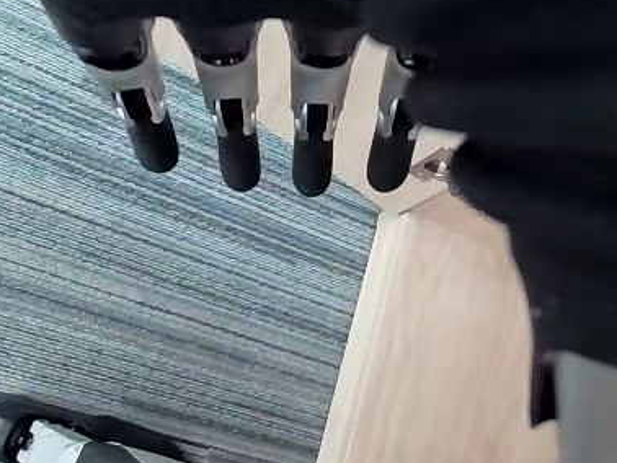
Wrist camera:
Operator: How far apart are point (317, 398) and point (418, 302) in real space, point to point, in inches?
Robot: 6.2 in.
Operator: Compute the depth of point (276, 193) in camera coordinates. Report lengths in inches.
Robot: 23.2 in.
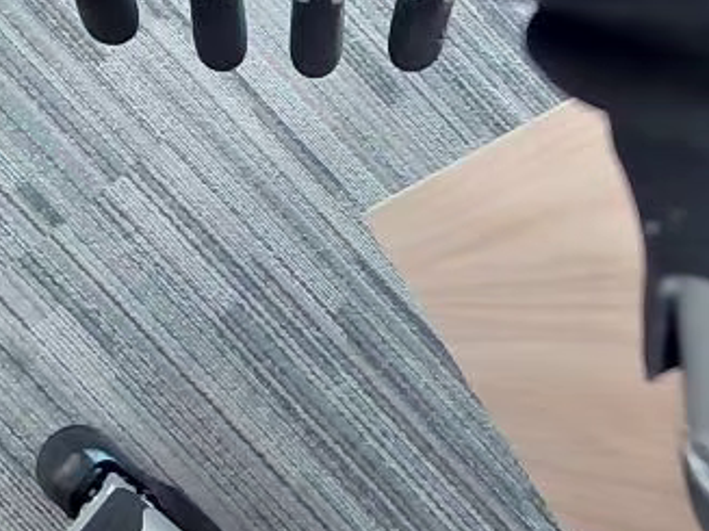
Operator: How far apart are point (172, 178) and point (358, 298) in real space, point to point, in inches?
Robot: 8.3 in.
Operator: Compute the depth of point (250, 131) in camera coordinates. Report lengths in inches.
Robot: 24.5 in.
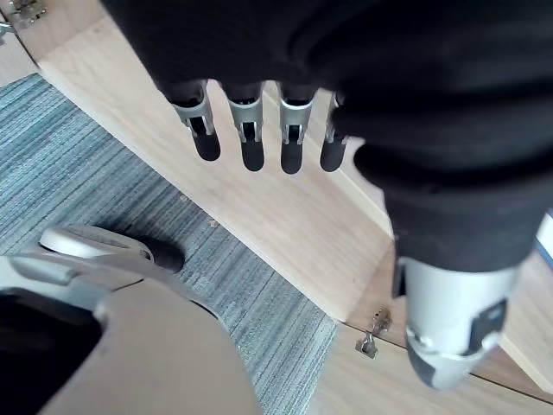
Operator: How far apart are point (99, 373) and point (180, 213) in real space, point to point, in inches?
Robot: 20.4 in.
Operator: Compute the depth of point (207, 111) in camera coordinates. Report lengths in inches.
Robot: 4.8 in.
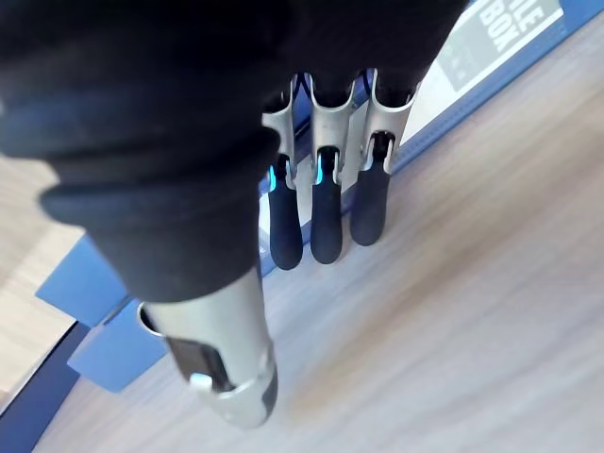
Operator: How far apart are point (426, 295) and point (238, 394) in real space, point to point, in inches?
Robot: 2.4 in.
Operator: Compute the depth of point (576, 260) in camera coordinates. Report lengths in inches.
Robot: 2.5 in.
